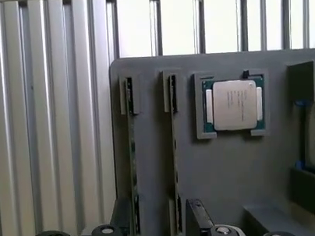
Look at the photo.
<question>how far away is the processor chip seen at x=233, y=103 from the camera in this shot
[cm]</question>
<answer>27.0 cm</answer>
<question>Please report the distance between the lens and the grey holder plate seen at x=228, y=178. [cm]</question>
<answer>28.7 cm</answer>
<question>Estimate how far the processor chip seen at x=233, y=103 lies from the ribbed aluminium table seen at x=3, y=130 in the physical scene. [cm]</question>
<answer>21.0 cm</answer>
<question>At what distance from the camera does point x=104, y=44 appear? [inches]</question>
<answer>11.0 in</answer>
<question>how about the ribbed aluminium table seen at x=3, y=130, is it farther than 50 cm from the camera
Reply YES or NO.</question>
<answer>NO</answer>
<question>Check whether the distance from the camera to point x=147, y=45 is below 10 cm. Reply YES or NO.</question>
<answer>NO</answer>
